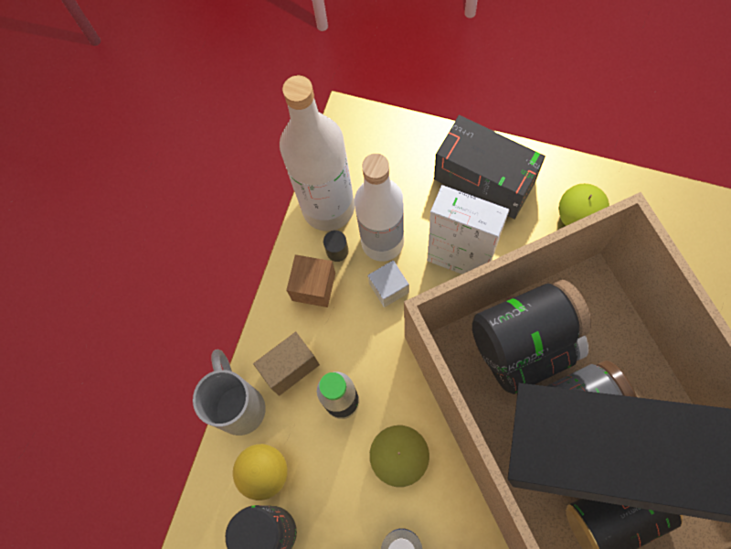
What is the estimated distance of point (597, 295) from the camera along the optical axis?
3.150 feet

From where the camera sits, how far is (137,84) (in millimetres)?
1837

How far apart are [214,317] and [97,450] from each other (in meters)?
0.376

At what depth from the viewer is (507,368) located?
79.0 cm

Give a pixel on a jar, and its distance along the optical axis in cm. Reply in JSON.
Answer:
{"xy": [531, 326], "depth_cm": 78.6}

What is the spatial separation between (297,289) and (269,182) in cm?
84.2

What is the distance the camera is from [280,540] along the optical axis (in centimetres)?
78.7

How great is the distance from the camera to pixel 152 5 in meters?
1.911

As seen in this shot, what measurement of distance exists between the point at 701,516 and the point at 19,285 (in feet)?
4.942

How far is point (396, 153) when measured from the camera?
104.5 cm

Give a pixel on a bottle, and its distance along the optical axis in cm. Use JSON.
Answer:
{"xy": [315, 159], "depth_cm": 82.4}

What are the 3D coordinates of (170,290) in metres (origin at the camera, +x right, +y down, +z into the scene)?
(-0.449, 0.037, 1.659)

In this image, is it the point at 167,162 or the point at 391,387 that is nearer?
the point at 391,387

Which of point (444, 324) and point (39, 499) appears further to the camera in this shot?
point (39, 499)

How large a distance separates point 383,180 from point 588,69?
1.190 metres

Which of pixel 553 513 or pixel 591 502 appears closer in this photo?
pixel 591 502

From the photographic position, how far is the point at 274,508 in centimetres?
83.7

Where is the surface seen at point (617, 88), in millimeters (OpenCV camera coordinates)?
(613, -453, 1757)

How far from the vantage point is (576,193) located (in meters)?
0.949
